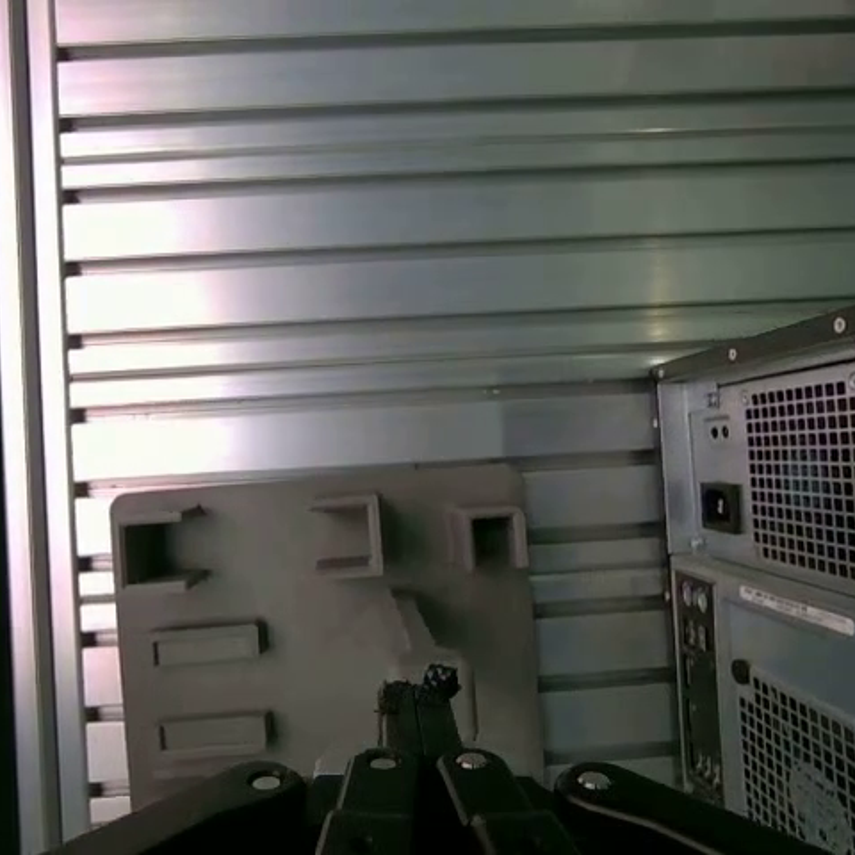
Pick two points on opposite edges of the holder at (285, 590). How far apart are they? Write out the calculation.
Real span ≈ 21.9 cm
Edge pixels: (120, 646), (534, 619)
Span in pixels = √((534 − 120)² + (646 − 619)²) = 415 px
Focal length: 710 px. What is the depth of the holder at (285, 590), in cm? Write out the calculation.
Distance from the camera = focal length × real span ÷ span in pixels = 710 × 21.9 ÷ 415 = 37.5 cm
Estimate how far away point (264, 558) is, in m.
0.372
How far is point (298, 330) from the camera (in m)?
0.383
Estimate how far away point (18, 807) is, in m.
0.382
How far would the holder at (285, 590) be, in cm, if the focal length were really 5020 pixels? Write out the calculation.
Distance from the camera = focal length × real span ÷ span in pixels = 5020 × 21.9 ÷ 415 = 264.9 cm
